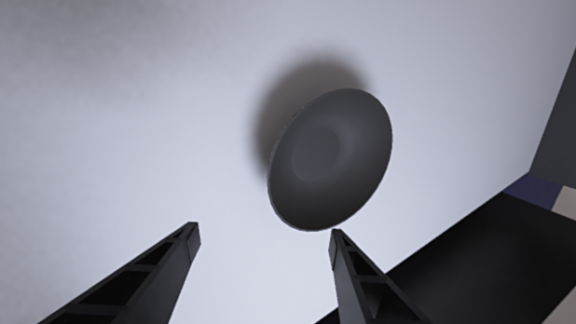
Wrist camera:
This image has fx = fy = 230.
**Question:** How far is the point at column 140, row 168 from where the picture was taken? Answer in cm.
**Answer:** ~22.9 cm

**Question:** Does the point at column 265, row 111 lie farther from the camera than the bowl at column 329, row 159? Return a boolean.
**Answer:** False

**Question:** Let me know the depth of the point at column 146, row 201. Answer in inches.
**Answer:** ~9.6 in

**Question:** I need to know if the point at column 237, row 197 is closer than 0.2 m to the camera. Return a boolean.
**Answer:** False

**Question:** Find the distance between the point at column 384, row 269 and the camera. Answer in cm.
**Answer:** ~55.2 cm

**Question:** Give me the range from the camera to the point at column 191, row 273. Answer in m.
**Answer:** ~0.303 m

